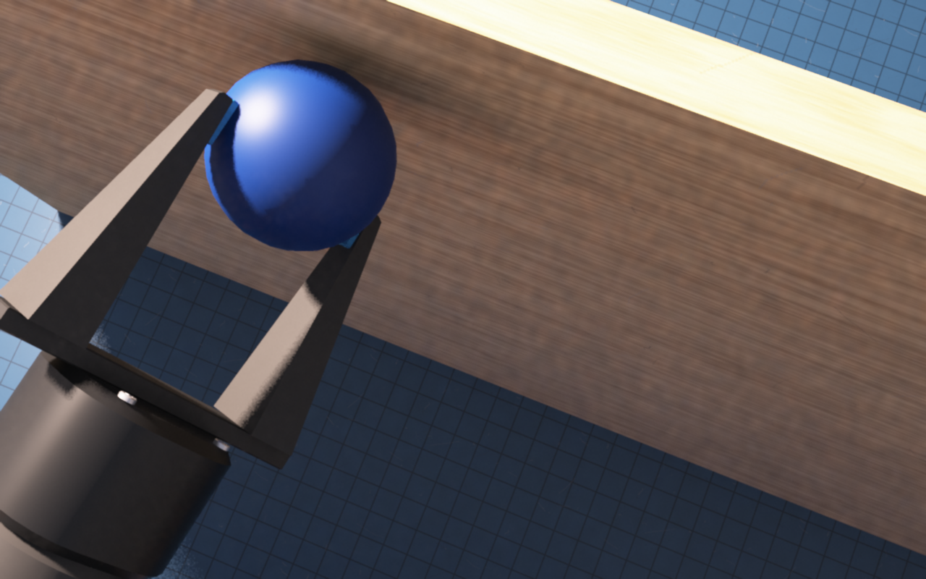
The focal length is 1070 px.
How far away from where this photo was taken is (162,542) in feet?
0.966

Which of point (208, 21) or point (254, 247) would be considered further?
point (254, 247)

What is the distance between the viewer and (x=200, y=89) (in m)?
0.426

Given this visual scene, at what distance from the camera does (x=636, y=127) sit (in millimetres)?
286

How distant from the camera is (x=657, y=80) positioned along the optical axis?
0.264 metres

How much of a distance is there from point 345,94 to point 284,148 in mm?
25

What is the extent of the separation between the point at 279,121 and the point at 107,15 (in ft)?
0.414

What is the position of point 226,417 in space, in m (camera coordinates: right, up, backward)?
(-0.073, -0.039, -0.330)

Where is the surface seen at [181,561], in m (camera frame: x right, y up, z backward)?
(-0.279, -0.270, -1.060)

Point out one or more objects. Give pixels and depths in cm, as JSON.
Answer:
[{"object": "ball", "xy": [302, 156], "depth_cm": 29.2}]

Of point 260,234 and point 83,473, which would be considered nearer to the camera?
point 83,473

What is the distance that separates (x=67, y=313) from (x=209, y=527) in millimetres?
838

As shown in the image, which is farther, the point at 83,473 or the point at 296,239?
the point at 296,239

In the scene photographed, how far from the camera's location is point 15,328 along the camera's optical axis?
0.272 m

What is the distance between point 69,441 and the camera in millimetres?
276

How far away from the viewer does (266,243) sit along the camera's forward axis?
31.5 centimetres

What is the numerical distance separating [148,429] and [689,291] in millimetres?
231

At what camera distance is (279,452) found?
1.102 ft
